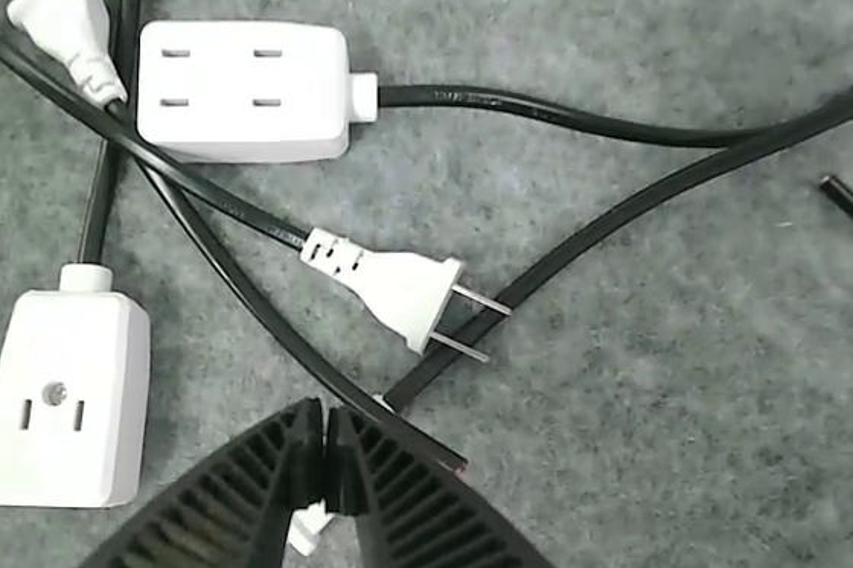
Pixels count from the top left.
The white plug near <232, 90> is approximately 3 cm in width.
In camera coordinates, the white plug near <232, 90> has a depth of 16 cm.
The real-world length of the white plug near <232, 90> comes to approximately 6 cm.
